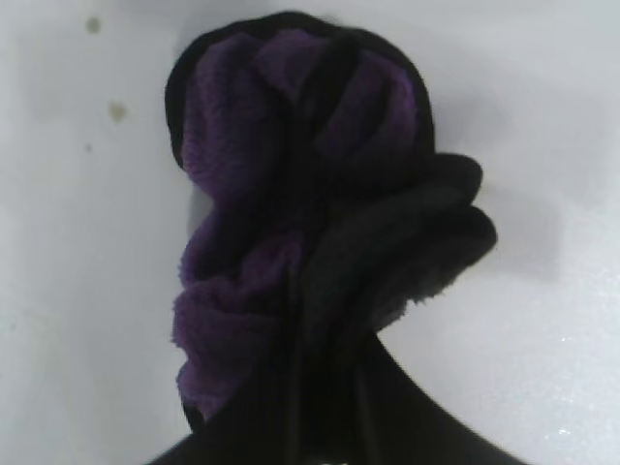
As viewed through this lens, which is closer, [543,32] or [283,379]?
[283,379]

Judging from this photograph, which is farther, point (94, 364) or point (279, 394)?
point (94, 364)

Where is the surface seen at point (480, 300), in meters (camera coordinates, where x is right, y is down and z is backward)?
(0.053, 0.025, -0.158)

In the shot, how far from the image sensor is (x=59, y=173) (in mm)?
183

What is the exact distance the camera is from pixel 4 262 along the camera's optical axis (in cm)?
19.3

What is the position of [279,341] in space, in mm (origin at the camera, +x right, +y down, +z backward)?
(-7, 25, -102)

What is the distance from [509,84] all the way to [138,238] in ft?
0.437

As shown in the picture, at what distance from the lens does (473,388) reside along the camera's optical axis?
162 millimetres

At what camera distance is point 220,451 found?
0.065 metres

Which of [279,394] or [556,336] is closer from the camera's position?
[279,394]

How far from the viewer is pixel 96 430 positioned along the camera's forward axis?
19.5cm

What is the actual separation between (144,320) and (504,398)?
0.416 ft

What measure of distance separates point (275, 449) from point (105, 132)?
0.144 m

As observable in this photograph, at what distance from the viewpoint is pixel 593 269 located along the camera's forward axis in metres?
0.152

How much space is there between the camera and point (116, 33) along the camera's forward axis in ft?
0.558

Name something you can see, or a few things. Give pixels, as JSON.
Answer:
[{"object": "rag", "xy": [290, 183]}]

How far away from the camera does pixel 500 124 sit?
14.9 centimetres

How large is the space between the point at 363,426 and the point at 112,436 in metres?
0.156
